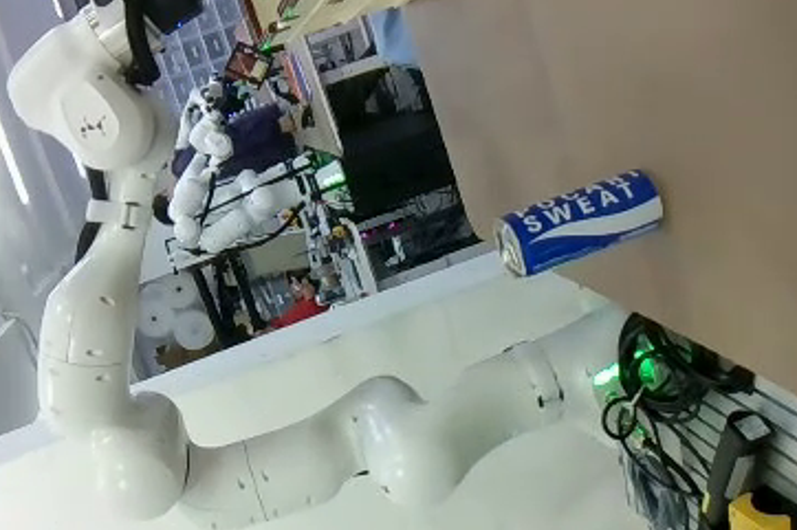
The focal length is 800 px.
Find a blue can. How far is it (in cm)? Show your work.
Location: (613, 212)
Edges: (568, 194), (589, 252)
Apparent size = sqrt((589 - 568)^2 + (252 - 194)^2) = 62 px
True size: about 4.9 cm
Distance from the camera = focal length * true size / apparent size = 800 * 4.9 / 62 = 63.2 cm
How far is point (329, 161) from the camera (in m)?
2.922
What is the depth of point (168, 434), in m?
0.896
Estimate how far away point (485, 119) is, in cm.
90.6
